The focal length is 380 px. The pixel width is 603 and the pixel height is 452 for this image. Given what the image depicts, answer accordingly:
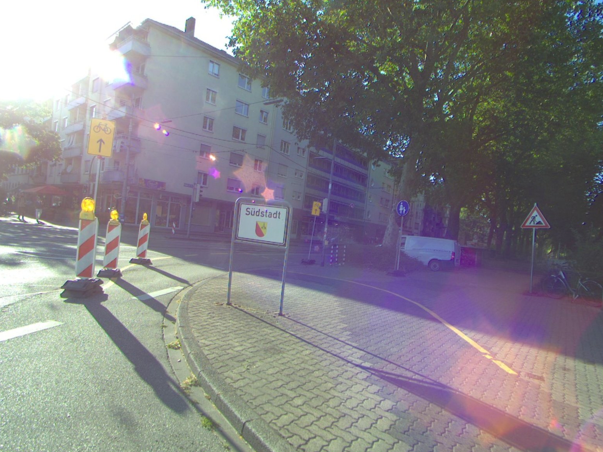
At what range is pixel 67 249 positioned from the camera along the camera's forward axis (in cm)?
1256

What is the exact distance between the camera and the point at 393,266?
60.8 feet

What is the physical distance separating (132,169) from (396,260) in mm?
22520

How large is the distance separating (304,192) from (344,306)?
4465cm

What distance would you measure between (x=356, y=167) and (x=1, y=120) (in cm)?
4725

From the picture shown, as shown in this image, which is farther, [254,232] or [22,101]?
[22,101]

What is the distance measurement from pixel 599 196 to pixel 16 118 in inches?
1507

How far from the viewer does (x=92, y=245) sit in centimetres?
652

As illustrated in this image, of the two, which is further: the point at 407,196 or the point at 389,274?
the point at 407,196

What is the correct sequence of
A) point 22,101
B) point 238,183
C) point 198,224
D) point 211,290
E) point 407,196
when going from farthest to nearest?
1. point 238,183
2. point 198,224
3. point 22,101
4. point 407,196
5. point 211,290

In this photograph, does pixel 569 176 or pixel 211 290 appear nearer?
pixel 211 290

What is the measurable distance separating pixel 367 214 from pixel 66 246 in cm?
6338

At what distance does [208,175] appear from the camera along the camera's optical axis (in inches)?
1550

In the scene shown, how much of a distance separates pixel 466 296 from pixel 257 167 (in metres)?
35.3

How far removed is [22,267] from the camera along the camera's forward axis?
846cm

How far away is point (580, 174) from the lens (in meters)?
18.9

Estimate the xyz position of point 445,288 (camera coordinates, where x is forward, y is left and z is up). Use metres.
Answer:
(13.04, -4.84, -2.03)

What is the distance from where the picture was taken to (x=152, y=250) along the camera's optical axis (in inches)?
624

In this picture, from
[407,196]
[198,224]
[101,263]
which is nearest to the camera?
[101,263]

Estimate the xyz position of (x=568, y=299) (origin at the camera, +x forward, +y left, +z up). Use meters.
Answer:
(12.00, -8.22, -2.20)

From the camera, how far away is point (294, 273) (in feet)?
43.7

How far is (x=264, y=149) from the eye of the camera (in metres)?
44.5

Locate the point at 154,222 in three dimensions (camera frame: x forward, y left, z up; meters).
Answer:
(35.39, 13.71, 0.31)
